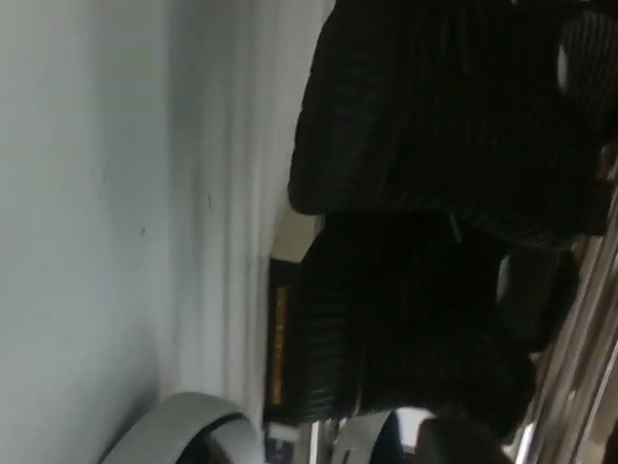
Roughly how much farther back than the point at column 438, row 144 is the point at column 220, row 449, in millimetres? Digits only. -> 74
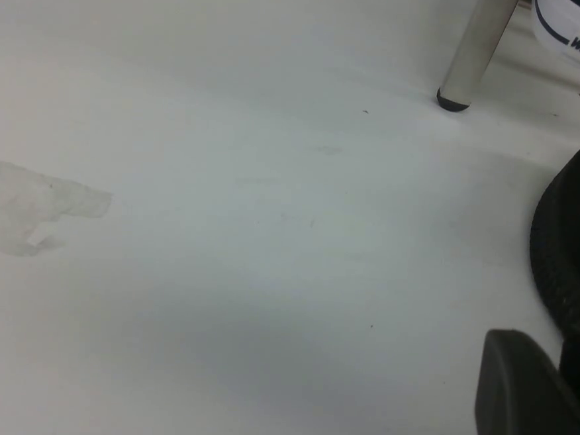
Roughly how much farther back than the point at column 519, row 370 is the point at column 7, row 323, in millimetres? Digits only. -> 119
